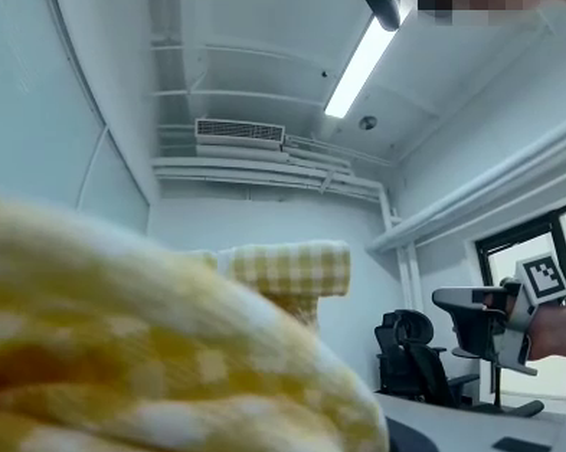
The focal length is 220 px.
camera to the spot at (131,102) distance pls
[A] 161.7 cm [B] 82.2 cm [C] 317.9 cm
A
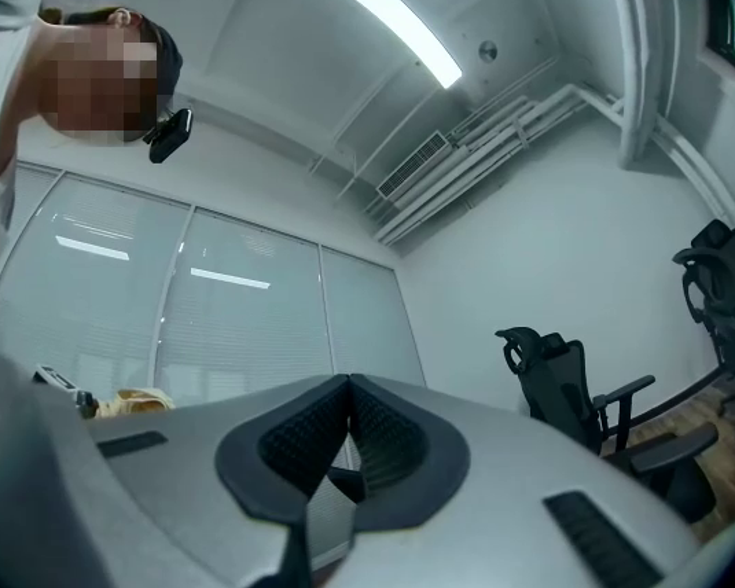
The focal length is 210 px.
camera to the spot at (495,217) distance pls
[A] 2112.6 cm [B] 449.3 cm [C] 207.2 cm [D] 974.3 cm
C
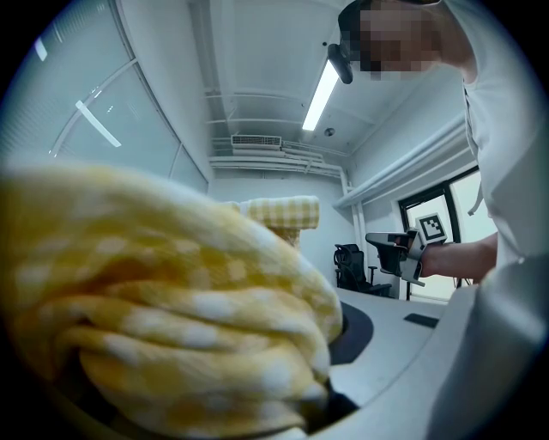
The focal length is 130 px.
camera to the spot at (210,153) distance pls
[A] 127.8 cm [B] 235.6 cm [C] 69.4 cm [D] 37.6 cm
B
